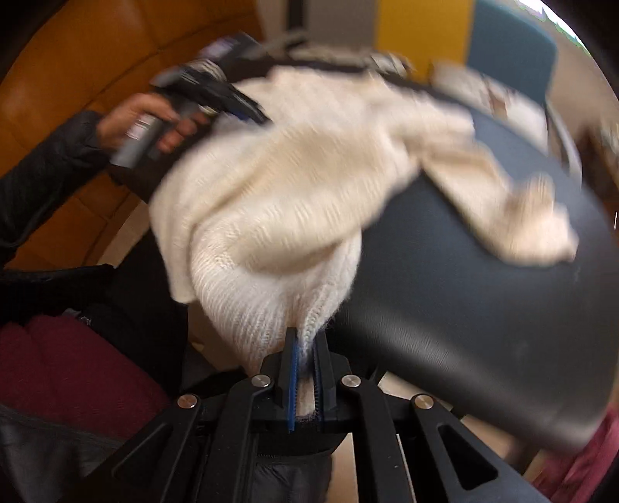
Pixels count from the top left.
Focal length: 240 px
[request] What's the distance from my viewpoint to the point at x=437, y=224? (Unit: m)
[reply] 0.205
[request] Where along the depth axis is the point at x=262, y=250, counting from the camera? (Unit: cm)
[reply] 14.8
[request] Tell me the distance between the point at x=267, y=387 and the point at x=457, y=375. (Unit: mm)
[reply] 168
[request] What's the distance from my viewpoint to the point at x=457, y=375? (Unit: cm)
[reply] 15.4
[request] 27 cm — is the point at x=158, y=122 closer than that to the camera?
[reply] yes
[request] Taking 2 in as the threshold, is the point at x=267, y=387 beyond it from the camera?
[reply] yes
